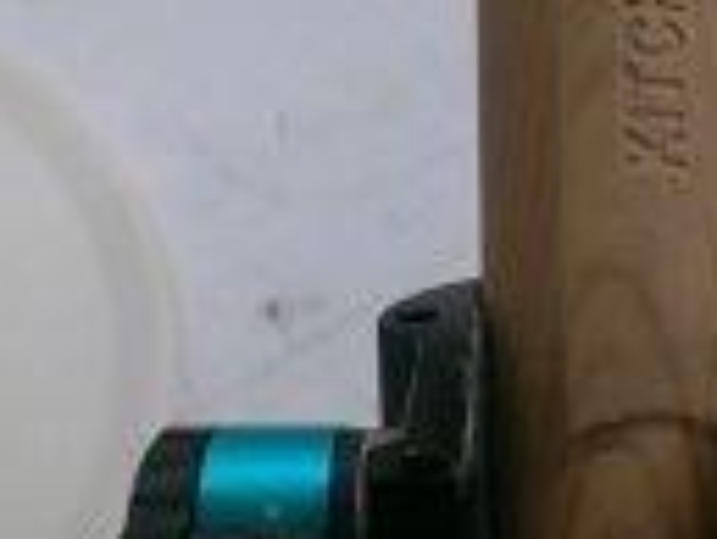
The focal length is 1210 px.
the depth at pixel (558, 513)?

about 80 millimeters

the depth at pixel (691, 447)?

about 79 millimeters

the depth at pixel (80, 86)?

about 295 millimeters

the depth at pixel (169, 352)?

about 237 millimeters

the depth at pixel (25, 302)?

about 237 millimeters

